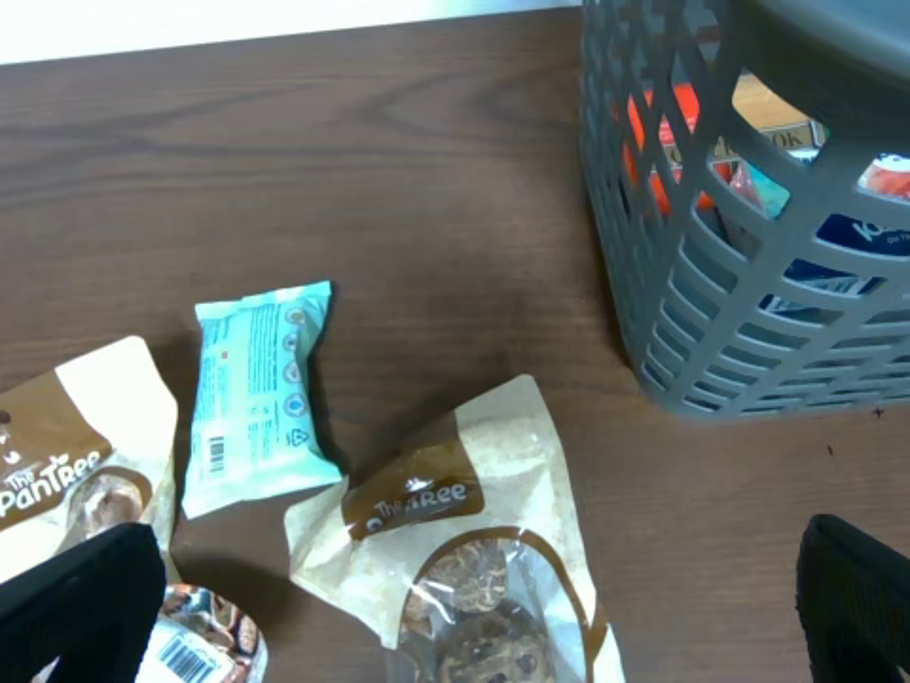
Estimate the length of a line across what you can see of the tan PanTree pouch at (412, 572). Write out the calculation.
Real span ≈ 12.3 cm
Edge pixels: (323, 597), (577, 527)
Span in pixels = √((577 − 323)² + (597 − 527)²) = 263 px
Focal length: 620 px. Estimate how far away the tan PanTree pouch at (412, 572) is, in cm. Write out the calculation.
Depth = focal length × real span / span in pixels = 620 × 12.3 / 263 = 29.0 cm
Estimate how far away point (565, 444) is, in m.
0.348
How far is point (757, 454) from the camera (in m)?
0.340
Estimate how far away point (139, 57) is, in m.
0.514
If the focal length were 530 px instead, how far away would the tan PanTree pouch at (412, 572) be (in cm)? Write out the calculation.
Depth = focal length × real span / span in pixels = 530 × 12.3 / 263 = 24.8 cm
